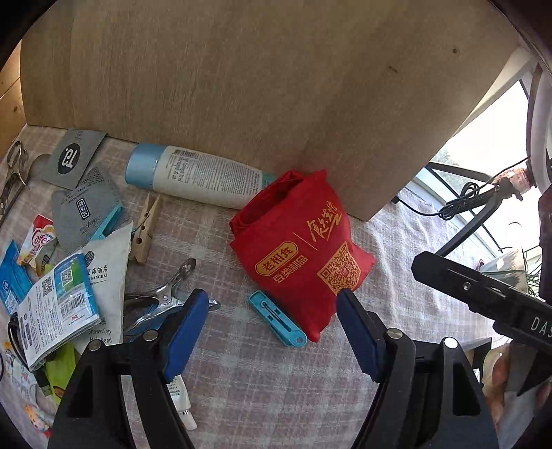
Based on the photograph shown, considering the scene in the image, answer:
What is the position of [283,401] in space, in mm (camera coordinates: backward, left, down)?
(-127, -8, 129)

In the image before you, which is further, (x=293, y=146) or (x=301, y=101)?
(x=293, y=146)

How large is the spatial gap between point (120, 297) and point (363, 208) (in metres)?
0.220

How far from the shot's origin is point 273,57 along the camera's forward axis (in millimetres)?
90

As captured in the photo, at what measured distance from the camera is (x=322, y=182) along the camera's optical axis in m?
0.138

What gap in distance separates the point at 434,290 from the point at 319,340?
0.191 m

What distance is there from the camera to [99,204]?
12.0 centimetres

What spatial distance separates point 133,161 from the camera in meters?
0.132

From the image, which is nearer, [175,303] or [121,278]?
[121,278]

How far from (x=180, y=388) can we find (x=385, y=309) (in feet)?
0.629

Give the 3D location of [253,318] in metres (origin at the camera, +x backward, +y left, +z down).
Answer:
(-0.145, 0.014, 0.061)

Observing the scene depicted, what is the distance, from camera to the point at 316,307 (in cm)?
12.8

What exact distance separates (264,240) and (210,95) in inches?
3.88

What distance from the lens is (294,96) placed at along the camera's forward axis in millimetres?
114

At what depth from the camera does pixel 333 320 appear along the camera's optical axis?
0.163 m

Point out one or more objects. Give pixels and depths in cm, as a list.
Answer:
- counter [262,380]: 13.0 cm
- upright wooden board [241,86]: 10.5 cm
- red bag [300,249]: 12.0 cm

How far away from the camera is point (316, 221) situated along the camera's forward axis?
0.408 feet

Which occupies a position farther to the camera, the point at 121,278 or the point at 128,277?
the point at 128,277
